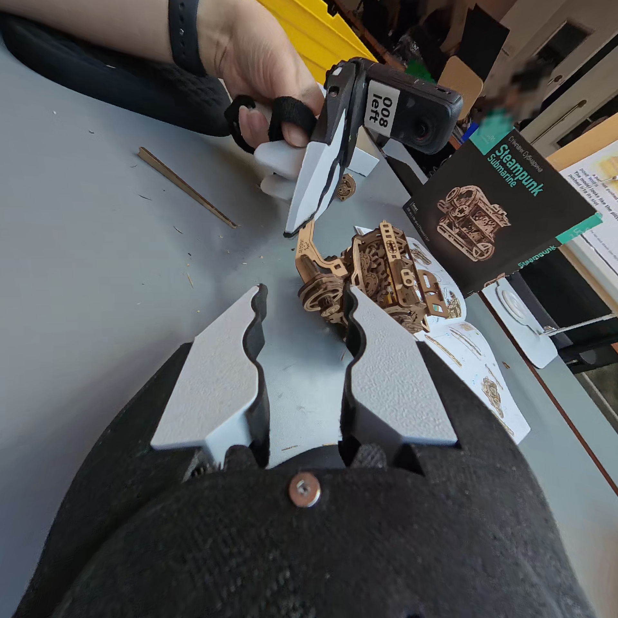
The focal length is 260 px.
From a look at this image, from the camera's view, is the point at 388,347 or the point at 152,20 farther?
the point at 152,20

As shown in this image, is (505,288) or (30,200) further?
(505,288)

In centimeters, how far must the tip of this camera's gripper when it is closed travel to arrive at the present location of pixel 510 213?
34.7

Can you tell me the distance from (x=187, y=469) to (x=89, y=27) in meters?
0.333

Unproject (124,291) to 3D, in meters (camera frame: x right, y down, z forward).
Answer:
(-0.113, -0.011, 0.159)

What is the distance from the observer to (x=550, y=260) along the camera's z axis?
102.2 centimetres

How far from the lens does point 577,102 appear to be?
3.184 meters

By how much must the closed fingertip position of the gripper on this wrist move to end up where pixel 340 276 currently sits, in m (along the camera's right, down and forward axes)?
(0.022, -0.008, 0.018)

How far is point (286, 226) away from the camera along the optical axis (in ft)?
0.593

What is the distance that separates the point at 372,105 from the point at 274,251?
0.523 ft

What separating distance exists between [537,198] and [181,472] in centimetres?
44.2

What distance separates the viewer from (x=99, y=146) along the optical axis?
0.201 m

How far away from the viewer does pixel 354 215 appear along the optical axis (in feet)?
1.186

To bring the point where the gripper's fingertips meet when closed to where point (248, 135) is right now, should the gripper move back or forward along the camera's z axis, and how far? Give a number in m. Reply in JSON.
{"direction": "forward", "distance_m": 0.079}

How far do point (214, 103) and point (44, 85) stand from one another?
140mm

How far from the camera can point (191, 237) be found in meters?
0.204

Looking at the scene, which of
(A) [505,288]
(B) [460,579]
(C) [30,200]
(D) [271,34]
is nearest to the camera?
(B) [460,579]

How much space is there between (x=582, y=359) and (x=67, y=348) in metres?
1.537

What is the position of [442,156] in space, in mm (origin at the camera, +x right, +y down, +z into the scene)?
(857, -975, 1662)

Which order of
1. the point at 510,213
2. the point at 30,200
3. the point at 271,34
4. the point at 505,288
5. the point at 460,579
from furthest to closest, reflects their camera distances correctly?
the point at 505,288 → the point at 510,213 → the point at 271,34 → the point at 30,200 → the point at 460,579

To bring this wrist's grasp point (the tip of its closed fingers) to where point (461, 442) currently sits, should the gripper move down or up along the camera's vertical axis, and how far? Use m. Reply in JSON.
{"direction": "down", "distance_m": 0.045}

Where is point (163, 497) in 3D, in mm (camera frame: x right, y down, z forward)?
(-28, 36, 49)

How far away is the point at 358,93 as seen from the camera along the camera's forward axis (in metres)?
0.206

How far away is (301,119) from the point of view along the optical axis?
0.187 m

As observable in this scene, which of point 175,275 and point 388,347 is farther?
point 175,275

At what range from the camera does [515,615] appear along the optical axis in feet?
0.121
